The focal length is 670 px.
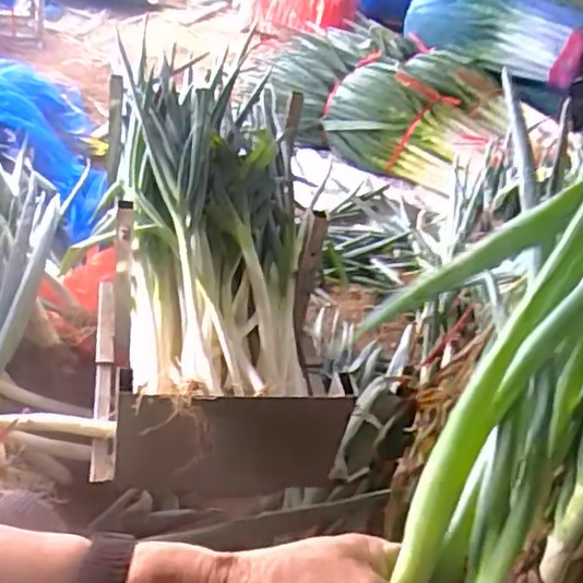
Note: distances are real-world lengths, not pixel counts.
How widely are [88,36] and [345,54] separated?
1089mm

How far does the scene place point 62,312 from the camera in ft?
3.556

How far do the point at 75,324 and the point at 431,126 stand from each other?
135.4 centimetres

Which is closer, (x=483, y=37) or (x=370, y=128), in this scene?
(x=370, y=128)

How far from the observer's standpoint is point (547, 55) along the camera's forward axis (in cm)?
207.0

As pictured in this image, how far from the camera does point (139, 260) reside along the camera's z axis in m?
0.933

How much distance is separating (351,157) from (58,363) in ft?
4.001

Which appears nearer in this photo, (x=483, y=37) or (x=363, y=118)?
(x=363, y=118)

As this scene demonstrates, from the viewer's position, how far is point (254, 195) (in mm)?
1046

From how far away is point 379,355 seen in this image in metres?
1.335

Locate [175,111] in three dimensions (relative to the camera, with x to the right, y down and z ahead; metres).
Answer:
(-0.189, -0.291, 1.065)

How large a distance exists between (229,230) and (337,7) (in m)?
2.061

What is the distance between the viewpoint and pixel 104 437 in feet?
2.809

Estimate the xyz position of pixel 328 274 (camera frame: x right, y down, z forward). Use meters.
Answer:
(0.078, -0.039, 1.507)

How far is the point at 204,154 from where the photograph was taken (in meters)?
1.047

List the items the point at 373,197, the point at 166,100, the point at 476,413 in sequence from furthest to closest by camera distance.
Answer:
the point at 373,197 → the point at 166,100 → the point at 476,413

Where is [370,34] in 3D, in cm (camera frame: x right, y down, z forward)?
(24.3, -81.0, 214.4)

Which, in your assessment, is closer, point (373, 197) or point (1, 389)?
point (1, 389)

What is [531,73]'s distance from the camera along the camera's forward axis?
2136 mm

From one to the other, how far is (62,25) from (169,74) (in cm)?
181.0

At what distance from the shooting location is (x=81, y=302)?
3.589 ft

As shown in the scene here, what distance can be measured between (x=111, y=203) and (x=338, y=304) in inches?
22.63

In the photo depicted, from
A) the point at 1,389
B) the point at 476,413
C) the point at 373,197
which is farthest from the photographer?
the point at 373,197
